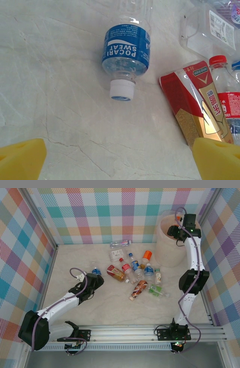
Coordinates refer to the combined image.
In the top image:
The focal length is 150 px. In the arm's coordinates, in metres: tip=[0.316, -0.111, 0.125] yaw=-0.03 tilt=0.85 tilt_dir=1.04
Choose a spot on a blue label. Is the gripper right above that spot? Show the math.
Blue label: at (127, 49)
Going straight down, the gripper lands at: (77, 138)
Offset right in the image ≈ 0.034 m
Offset up in the image ≈ 0.099 m
Image right, in the arm's axes = (cos(yaw), sin(yaw)) = (cos(-0.03), sin(-0.03)) = (1.000, -0.030)
Image up, in the arm's axes = (-sin(yaw), cos(yaw)) = (0.030, 1.000)
Move = offset right × image right + offset up × image up = 0.034 × (1.000, -0.030) + 0.099 × (0.030, 1.000) = (0.037, 0.098) m
New position = tip + move = (0.316, -0.111) + (0.037, 0.098) = (0.353, -0.013) m
Length of the move = √(0.037² + 0.098²) = 0.105 m
Lined up (within 0.02 m)? 0.105 ≥ 0.02, so no
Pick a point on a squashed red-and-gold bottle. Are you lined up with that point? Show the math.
Squashed red-and-gold bottle: at (195, 108)
Going straight down, the gripper lands at: (77, 138)
Offset right in the image ≈ 0.150 m
Offset up in the image ≈ 0.039 m
Image right, in the arm's axes = (cos(yaw), sin(yaw)) = (cos(-0.03), sin(-0.03)) = (1.000, -0.030)
Image up, in the arm's axes = (-sin(yaw), cos(yaw)) = (0.030, 1.000)
Move = offset right × image right + offset up × image up = 0.150 × (1.000, -0.030) + 0.039 × (0.030, 1.000) = (0.151, 0.035) m
New position = tip + move = (0.316, -0.111) + (0.151, 0.035) = (0.467, -0.076) m
Length of the move = √(0.151² + 0.035²) = 0.155 m
Lined up (within 0.02 m)? 0.155 ≥ 0.02, so no
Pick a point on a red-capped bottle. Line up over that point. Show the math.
Red-capped bottle: at (225, 94)
Going straight down, the gripper lands at: (77, 138)
Offset right in the image ≈ 0.241 m
Offset up in the image ≈ 0.070 m
Image right, in the arm's axes = (cos(yaw), sin(yaw)) = (cos(-0.03), sin(-0.03)) = (1.000, -0.030)
Image up, in the arm's axes = (-sin(yaw), cos(yaw)) = (0.030, 1.000)
Move = offset right × image right + offset up × image up = 0.241 × (1.000, -0.030) + 0.070 × (0.030, 1.000) = (0.243, 0.063) m
New position = tip + move = (0.316, -0.111) + (0.243, 0.063) = (0.559, -0.048) m
Length of the move = √(0.243² + 0.063²) = 0.251 m
Lined up before moving (within 0.02 m)? 0.251 ≥ 0.02, so no
